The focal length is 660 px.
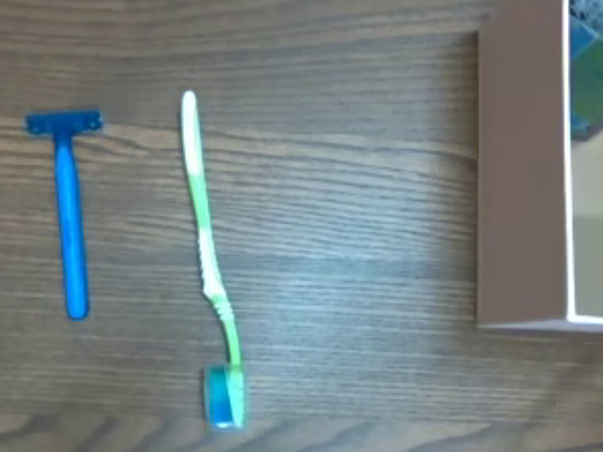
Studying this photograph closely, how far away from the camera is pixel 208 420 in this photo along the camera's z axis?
354 millimetres

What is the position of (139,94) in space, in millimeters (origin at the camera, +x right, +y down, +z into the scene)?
(-93, -75, 384)

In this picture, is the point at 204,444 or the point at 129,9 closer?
the point at 204,444

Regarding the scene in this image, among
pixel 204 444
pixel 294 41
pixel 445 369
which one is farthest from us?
pixel 294 41

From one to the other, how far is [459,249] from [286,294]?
10.6 centimetres

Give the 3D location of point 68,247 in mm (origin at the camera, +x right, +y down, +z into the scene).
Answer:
(-124, 12, 351)

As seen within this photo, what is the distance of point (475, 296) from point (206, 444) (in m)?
0.175

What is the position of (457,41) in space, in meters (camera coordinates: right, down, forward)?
(0.096, -0.113, 0.417)

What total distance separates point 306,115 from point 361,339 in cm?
13.5

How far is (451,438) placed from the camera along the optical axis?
1.213 ft

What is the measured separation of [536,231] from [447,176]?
8.7 centimetres

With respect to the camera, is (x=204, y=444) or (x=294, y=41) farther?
(x=294, y=41)

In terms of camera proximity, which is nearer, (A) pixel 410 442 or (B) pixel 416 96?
(A) pixel 410 442

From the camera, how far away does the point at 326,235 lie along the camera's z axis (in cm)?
38.3

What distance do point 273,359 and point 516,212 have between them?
0.500 ft

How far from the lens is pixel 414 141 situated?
0.400 meters

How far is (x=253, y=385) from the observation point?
1.185 feet

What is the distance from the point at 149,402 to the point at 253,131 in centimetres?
16.4

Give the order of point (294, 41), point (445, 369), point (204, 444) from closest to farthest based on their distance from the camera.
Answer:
1. point (204, 444)
2. point (445, 369)
3. point (294, 41)

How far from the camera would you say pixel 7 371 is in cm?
34.6

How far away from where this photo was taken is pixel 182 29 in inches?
15.57

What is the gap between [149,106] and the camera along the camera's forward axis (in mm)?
384

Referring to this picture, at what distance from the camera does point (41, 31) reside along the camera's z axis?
0.385m
